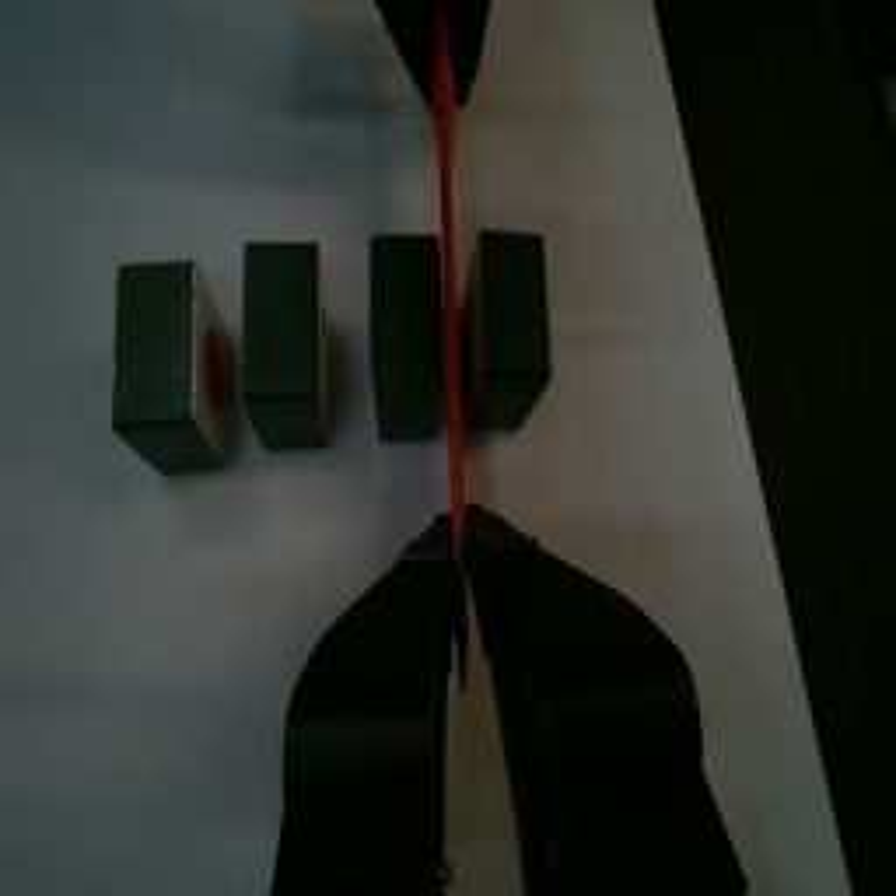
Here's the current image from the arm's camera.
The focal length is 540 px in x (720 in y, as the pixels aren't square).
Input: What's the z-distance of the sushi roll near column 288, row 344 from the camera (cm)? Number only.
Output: 13.7
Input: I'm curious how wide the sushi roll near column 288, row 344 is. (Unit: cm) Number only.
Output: 2.0
